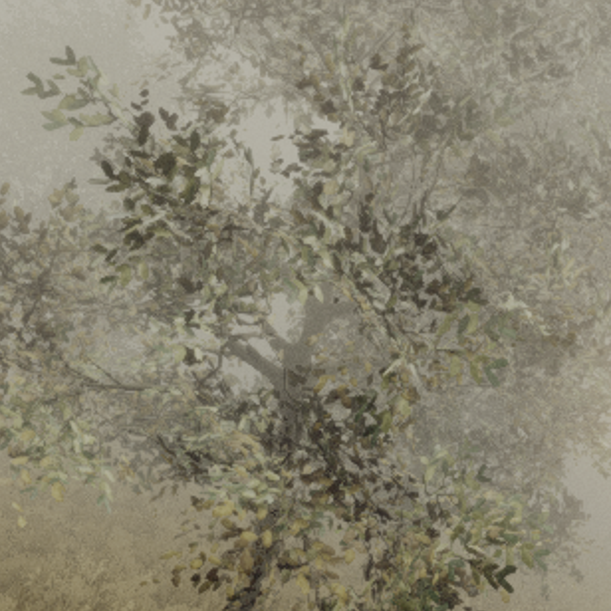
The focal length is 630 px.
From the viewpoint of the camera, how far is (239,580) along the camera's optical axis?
24.3 feet

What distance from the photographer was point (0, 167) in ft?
96.1

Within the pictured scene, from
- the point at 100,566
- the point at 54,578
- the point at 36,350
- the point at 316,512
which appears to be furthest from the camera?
the point at 100,566

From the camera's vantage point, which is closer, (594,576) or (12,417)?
(12,417)

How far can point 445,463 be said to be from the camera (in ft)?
24.8

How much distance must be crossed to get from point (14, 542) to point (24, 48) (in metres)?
19.0

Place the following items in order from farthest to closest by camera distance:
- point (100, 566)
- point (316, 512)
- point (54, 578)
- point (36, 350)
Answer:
point (100, 566), point (54, 578), point (36, 350), point (316, 512)

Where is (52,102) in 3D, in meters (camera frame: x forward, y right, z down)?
(25.89, -9.50, -8.19)

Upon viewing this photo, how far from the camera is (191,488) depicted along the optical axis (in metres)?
20.4

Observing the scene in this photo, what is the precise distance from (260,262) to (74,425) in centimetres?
265

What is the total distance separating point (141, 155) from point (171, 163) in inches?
8.7

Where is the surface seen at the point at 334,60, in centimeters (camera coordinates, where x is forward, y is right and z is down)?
(478, 24, -195)

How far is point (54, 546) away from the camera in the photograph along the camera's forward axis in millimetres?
12068

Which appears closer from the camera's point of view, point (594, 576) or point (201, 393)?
point (201, 393)

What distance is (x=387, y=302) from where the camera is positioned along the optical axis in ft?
18.4

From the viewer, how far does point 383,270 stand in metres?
5.82

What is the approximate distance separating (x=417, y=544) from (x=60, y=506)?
33.2 ft

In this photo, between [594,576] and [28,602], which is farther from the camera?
[594,576]

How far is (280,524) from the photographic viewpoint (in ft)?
23.8

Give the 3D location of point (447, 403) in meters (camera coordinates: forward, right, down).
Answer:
(13.77, 3.12, 1.95)

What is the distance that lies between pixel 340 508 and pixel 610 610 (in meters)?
18.9

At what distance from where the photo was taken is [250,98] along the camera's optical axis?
8.42 m
